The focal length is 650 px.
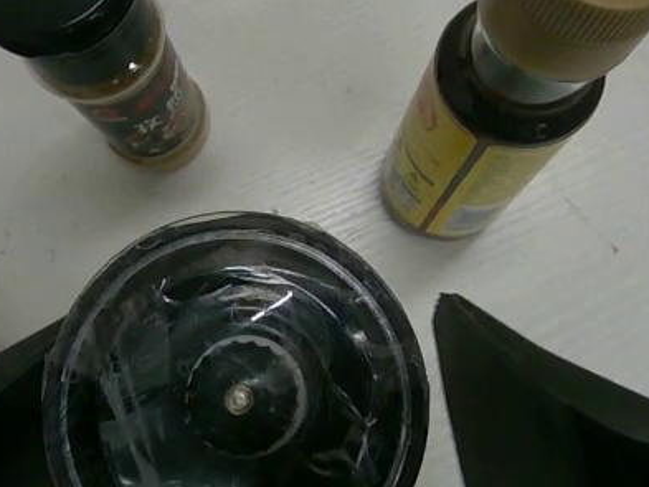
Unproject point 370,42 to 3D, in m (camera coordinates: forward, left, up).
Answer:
(0.254, -0.018, 0.079)

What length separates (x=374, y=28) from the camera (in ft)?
0.837

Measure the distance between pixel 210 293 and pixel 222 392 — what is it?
0.016 meters

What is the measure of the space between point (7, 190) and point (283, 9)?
0.424 ft

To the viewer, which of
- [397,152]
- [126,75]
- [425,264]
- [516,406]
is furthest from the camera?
[425,264]

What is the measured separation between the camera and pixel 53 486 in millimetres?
106

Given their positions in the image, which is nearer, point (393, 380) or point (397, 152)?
point (393, 380)

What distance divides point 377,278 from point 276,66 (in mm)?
166

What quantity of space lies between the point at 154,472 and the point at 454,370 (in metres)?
0.062

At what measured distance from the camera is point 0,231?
24.1 centimetres

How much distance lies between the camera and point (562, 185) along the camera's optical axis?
244 mm

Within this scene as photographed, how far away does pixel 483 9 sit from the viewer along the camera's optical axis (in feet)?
0.377

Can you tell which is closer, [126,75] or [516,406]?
[516,406]

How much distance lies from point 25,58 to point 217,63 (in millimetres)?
112

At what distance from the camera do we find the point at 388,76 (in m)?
0.252

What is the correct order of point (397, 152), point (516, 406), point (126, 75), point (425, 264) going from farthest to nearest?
point (425, 264), point (397, 152), point (126, 75), point (516, 406)

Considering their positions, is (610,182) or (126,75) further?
(610,182)

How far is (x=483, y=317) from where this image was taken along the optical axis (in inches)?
4.92

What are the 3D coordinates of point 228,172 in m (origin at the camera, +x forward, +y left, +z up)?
(0.245, 0.036, 0.027)

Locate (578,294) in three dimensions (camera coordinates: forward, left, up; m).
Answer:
(0.237, -0.091, -0.018)

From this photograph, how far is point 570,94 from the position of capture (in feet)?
0.424

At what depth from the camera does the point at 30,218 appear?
0.242 meters
